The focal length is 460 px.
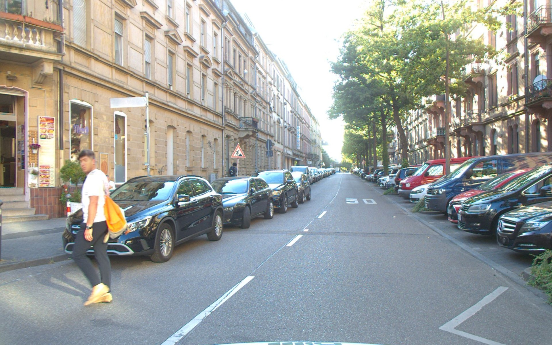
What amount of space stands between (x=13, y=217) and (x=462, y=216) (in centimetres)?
1227

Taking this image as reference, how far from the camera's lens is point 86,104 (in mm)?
16547

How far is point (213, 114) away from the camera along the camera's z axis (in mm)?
32423

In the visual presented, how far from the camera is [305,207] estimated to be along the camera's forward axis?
2070 centimetres

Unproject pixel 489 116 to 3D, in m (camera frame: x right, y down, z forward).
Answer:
(15.61, -3.76, 34.65)

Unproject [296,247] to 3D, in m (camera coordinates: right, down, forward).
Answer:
(0.33, 1.55, 9.74)

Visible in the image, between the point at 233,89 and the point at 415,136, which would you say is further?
the point at 415,136

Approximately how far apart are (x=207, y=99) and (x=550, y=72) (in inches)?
802

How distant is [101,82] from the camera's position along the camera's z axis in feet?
56.3

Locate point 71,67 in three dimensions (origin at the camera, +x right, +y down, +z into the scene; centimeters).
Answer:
(-696, -326, 1546)

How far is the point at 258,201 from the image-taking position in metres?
14.5

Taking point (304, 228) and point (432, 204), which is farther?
point (432, 204)

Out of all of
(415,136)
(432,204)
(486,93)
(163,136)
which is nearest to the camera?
(432,204)

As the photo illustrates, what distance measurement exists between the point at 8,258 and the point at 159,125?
15.1 meters

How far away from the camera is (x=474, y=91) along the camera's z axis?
1522 inches

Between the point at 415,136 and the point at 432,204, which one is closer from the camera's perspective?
the point at 432,204

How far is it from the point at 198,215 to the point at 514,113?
26.1 metres

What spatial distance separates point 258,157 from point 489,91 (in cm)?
2331

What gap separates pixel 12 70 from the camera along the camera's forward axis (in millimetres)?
13860

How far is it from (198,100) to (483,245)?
22.3 m

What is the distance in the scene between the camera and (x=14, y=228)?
41.9ft

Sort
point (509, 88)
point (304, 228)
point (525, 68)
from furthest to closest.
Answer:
point (509, 88) > point (525, 68) > point (304, 228)

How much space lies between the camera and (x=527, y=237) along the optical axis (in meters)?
7.67
